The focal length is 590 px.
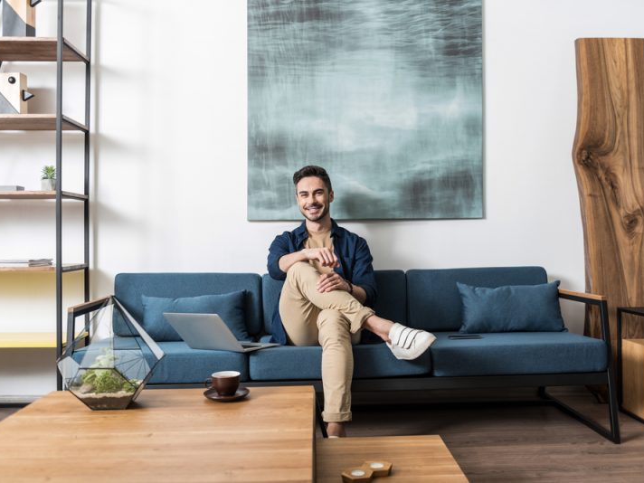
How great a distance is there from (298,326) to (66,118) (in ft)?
5.41

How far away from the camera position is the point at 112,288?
11.3 feet

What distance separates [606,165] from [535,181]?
400mm

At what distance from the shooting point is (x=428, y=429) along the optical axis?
9.45 feet

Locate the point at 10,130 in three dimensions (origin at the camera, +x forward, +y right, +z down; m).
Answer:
(3.39, -1.80, -0.64)

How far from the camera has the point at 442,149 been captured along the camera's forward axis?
3487 mm

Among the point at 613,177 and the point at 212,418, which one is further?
the point at 613,177

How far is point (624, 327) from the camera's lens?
11.1 feet

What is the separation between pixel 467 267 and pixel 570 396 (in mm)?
958

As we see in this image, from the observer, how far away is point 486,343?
2747 millimetres

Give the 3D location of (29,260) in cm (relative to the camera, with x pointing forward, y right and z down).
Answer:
(309, -154, 10)

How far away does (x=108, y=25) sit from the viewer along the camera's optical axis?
3.43 metres

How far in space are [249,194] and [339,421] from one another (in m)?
1.54

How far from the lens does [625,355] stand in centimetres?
312

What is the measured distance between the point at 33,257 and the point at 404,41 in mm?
2517

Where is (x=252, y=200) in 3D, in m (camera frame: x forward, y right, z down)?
(3.43, -0.41, -0.24)

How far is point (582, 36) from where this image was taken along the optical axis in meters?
3.55

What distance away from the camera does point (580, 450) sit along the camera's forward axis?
2537mm

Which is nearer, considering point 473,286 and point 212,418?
point 212,418

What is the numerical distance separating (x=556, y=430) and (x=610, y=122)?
5.96 feet

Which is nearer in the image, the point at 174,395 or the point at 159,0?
the point at 174,395
